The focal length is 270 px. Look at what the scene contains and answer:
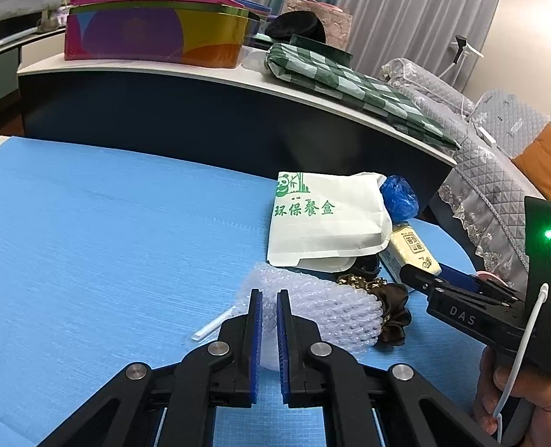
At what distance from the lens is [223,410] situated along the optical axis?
0.12m

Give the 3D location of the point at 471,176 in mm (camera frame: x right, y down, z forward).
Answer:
(704, -173, 751)

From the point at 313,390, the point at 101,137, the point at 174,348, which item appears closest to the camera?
the point at 313,390

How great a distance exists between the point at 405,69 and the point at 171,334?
1.76 m

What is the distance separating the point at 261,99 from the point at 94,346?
246mm

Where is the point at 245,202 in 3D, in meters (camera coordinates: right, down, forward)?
(-0.029, -0.020, 0.255)

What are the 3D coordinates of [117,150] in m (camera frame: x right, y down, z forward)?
(-0.181, -0.086, 0.259)

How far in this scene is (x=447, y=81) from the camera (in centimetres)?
163.6

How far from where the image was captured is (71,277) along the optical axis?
0.14 meters

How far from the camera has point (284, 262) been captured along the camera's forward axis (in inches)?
8.09

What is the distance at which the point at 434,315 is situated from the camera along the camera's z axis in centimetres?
15.3

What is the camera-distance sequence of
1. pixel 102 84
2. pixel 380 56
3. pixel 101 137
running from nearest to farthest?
pixel 102 84 → pixel 101 137 → pixel 380 56

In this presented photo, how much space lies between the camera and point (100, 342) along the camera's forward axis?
124 mm

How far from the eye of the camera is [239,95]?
0.23 m

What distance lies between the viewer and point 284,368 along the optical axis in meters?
0.07

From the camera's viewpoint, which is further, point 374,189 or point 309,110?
point 309,110

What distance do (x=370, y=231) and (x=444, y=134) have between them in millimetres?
205

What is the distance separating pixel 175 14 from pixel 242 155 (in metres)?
0.18

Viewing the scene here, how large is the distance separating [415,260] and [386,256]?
30 mm

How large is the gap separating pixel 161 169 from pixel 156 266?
123 millimetres

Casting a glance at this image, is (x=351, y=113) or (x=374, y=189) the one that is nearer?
(x=374, y=189)

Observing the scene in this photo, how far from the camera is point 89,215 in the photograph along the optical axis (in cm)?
18.8

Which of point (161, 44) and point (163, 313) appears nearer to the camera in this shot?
point (163, 313)
